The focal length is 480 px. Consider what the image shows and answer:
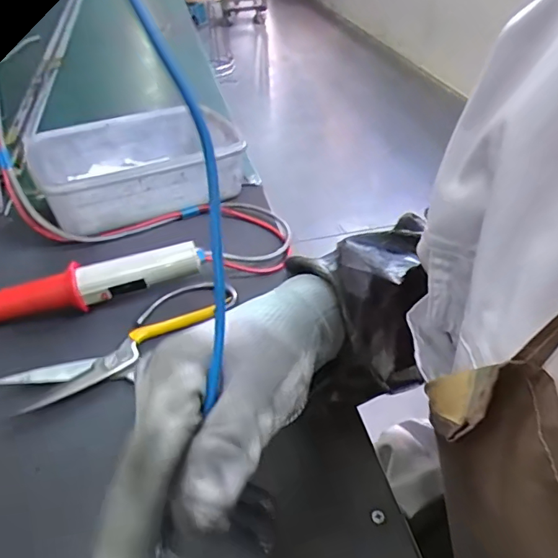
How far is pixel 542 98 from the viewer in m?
0.201

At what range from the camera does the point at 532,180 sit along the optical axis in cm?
20.1

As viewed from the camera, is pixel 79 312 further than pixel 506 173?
Yes

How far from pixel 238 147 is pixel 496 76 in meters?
0.331

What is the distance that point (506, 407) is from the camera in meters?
0.183

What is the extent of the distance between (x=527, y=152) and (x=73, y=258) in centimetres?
44.6

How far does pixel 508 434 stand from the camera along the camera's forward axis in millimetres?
178

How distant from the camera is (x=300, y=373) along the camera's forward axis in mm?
219

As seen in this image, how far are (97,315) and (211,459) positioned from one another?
282 millimetres

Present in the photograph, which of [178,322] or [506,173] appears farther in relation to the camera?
[178,322]

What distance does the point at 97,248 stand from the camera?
0.514 m

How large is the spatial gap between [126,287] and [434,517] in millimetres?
301

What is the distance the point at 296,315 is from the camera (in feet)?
0.791

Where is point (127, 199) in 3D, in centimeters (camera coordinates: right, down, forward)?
(-15.9, -8.3, 50.7)

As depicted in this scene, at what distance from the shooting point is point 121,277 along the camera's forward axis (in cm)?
42.3

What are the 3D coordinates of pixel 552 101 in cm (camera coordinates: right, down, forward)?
(11.1, -7.2, 19.7)

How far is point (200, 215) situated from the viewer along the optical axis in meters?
0.553

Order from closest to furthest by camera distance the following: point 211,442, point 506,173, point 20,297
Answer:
point 211,442 < point 506,173 < point 20,297

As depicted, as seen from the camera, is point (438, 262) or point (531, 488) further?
point (438, 262)

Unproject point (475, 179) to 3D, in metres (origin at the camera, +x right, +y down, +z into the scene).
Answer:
(0.099, -0.050, 0.244)

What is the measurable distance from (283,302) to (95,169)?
46.8 centimetres

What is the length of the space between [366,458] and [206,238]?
32.2 centimetres

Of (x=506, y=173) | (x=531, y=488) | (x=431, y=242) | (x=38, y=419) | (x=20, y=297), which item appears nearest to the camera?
(x=531, y=488)
